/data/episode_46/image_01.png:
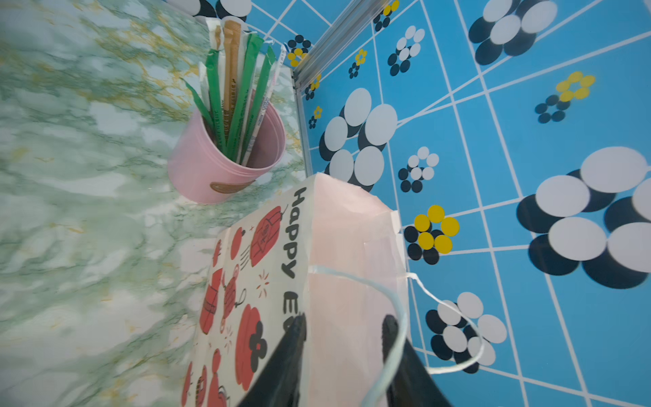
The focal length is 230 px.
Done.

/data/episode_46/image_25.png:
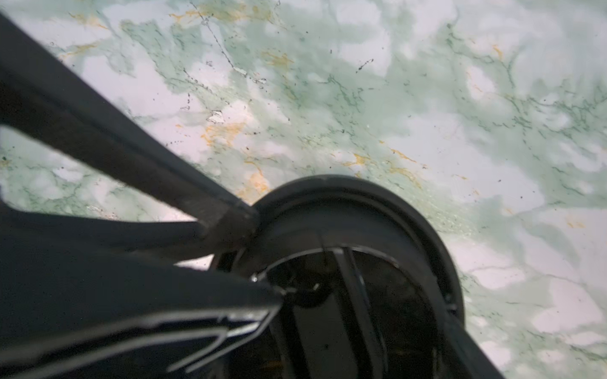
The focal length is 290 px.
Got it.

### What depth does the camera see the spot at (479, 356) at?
6.8 centimeters

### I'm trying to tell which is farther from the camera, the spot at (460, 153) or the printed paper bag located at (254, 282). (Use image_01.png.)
The spot at (460, 153)

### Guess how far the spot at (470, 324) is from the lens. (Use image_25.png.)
20.0 centimeters

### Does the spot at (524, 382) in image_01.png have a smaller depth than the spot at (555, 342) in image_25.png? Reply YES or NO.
NO

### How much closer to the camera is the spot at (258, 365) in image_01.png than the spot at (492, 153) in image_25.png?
11.9 centimeters

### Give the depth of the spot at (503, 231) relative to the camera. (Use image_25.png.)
19.0 centimeters

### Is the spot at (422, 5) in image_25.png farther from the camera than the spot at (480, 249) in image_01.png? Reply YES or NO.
NO

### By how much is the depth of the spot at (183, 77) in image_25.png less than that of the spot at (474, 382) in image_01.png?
12.4 centimeters

